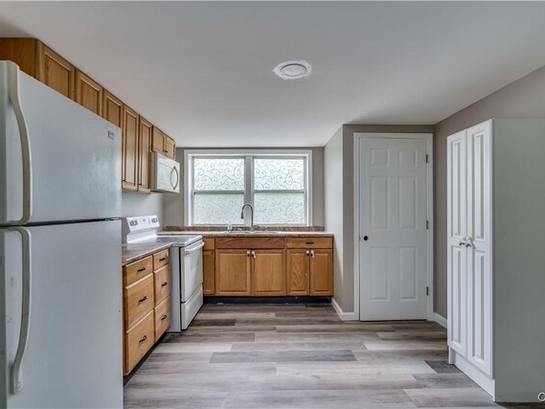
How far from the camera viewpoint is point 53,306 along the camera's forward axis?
103cm

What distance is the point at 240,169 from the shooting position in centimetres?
440

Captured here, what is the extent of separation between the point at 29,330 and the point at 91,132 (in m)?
0.80

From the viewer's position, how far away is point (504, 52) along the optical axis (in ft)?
5.72

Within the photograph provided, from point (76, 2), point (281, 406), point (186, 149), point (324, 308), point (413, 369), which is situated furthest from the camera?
point (186, 149)

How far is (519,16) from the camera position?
1.42m

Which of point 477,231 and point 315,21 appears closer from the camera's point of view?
point 315,21

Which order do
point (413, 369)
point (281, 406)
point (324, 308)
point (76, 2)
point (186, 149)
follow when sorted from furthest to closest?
point (186, 149), point (324, 308), point (413, 369), point (281, 406), point (76, 2)

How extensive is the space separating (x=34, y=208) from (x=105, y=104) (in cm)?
157

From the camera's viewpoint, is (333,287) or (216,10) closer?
(216,10)

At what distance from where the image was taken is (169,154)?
375cm

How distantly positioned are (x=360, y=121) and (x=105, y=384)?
298 centimetres

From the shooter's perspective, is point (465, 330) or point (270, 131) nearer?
point (465, 330)

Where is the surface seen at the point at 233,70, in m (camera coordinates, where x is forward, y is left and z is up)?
(1.91, 0.25, 0.87)

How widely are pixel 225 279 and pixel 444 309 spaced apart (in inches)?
98.6

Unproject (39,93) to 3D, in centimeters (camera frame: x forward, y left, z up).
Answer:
(98, 77, 37)

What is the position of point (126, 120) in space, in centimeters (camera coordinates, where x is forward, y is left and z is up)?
(259, 128, 74)

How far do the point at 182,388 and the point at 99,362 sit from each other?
2.94 feet

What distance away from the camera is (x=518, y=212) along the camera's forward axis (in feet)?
6.19

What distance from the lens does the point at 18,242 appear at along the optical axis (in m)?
0.88

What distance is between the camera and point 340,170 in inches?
133

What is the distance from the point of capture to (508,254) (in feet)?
6.16

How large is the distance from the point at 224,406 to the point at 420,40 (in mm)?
2416
